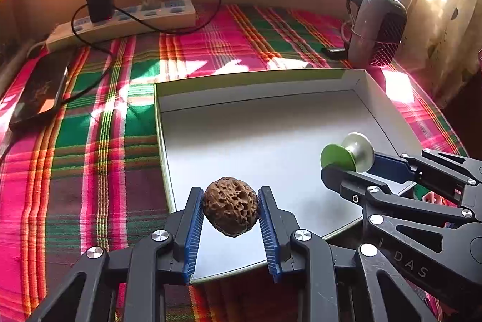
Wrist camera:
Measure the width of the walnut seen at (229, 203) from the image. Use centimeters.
3 cm.
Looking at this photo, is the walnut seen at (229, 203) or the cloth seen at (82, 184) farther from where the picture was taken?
The cloth.
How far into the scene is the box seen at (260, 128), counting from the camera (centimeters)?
19 cm.
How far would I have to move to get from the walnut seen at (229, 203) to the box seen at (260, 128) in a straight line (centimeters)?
10 cm.
